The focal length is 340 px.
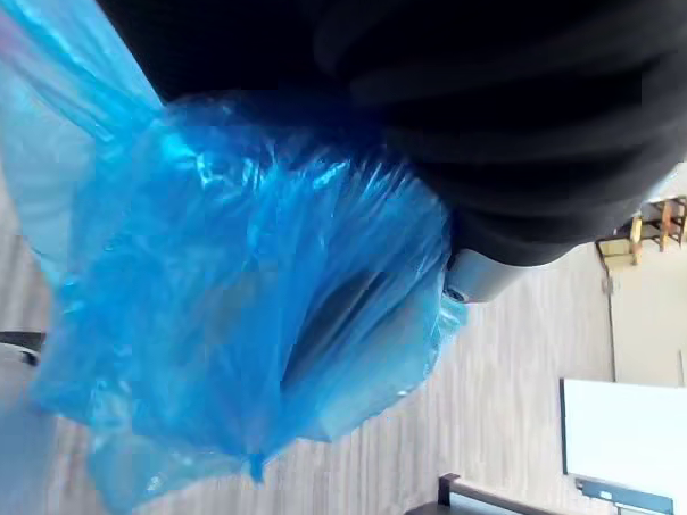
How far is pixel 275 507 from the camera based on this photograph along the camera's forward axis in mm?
797

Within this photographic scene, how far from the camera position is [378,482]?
102.9cm

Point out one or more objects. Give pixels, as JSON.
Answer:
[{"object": "blue bag", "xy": [236, 321]}]

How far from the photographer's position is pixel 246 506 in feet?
2.475

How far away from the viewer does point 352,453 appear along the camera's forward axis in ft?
3.179

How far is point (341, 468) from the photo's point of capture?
3.068 ft

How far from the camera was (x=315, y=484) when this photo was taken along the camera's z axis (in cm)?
87.3
